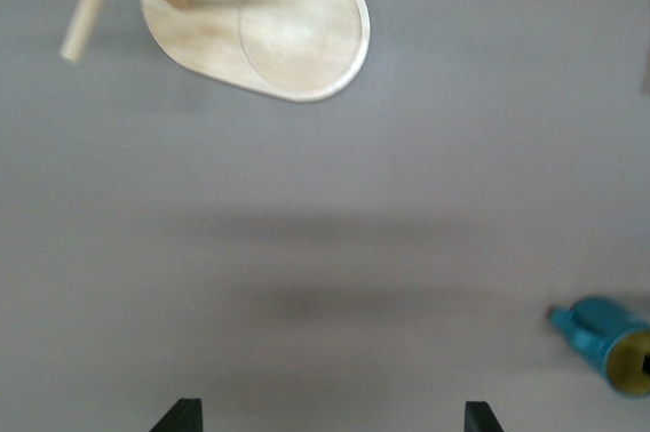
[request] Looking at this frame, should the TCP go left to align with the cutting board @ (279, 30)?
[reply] yes
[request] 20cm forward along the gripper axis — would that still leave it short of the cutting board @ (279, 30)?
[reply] yes
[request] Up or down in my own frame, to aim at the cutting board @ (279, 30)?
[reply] up
